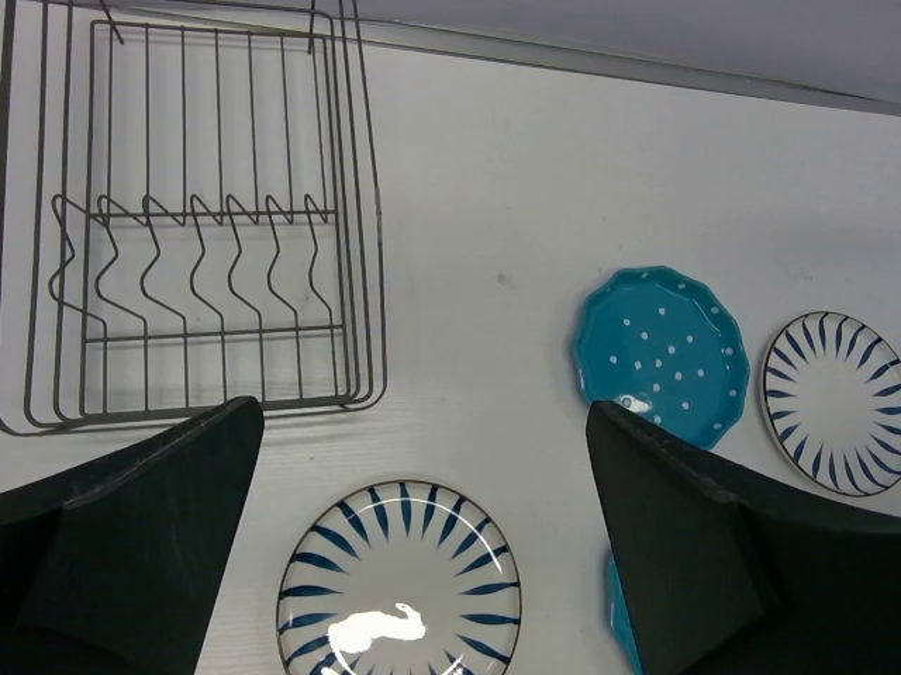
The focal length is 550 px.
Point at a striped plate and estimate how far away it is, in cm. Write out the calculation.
Location: (401, 582)
Endpoints: (283, 577), (518, 577)
Size in pixels = 518 - 283 = 235 px
Real size ≈ 20.0 cm
Distance = focal length × real size / size in pixels = 550 × 20.0 / 235 = 46.8 cm
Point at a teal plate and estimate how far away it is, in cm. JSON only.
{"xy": [662, 353], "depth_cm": 56.1}
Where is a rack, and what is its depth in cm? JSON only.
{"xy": [199, 239], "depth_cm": 48.9}
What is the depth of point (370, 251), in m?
0.53
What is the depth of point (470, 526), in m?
0.49
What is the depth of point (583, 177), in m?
0.60
